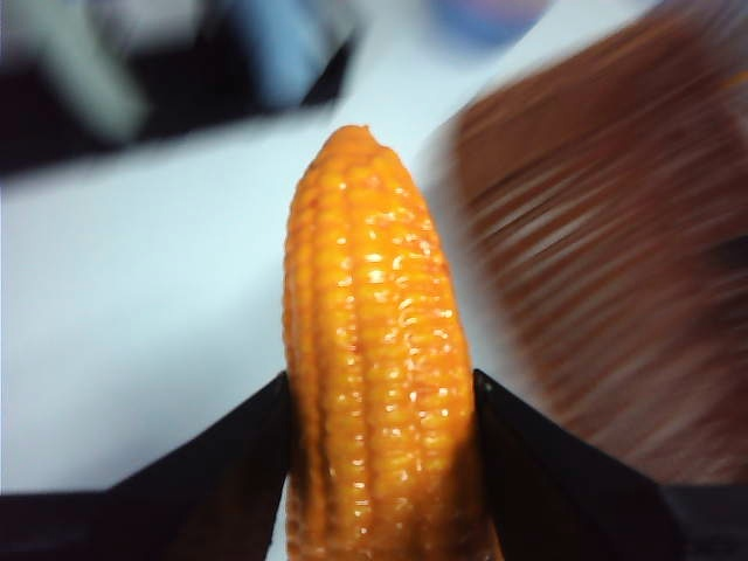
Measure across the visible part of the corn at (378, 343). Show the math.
Physical size ≈ 4.0 cm
Edges: (286, 345), (466, 342)
Size in pixels = √((466 − 286)² + (345 − 342)²) = 180 px
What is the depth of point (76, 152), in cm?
42.1
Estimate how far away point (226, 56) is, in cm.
50.1
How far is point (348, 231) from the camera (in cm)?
11.4
